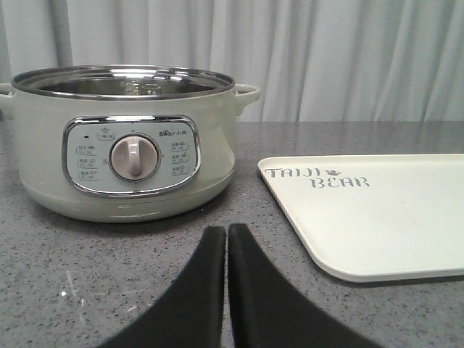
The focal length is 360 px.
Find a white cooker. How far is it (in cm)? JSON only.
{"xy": [119, 143], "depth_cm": 30.5}
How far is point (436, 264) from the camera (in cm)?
31.7
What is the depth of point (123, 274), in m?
0.296
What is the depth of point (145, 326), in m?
0.064
